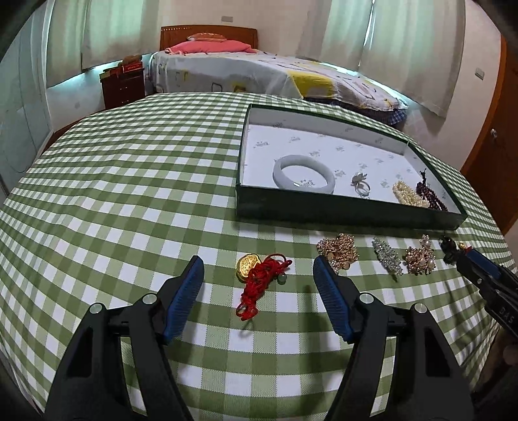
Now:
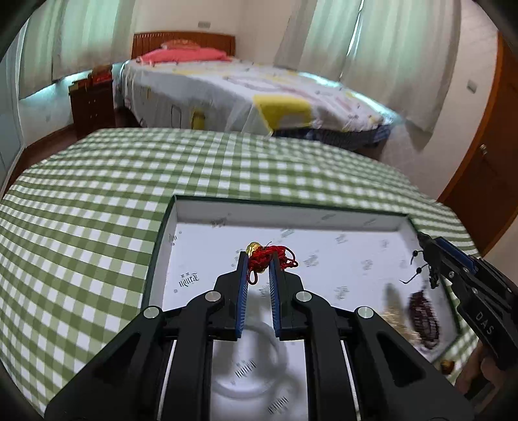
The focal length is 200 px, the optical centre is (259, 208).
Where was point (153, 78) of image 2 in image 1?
[189, 63]
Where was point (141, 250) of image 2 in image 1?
[224, 134]
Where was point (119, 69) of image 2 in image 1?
[148, 59]
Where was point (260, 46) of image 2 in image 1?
[282, 39]
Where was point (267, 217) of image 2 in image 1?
[309, 124]
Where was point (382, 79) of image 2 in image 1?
[396, 67]
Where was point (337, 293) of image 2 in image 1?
[360, 165]
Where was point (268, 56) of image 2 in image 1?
[290, 49]
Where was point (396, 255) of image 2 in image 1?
[403, 165]
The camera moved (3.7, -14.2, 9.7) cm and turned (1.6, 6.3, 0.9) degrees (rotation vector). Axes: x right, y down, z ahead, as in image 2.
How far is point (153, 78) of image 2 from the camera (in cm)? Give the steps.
In image 1: (189, 63)
Lens distortion: too large to triangulate
Estimated depth ≈ 77.3 cm
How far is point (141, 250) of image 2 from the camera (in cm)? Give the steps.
In image 1: (224, 134)
Lens distortion: too large to triangulate
Estimated depth ≈ 17.3 cm
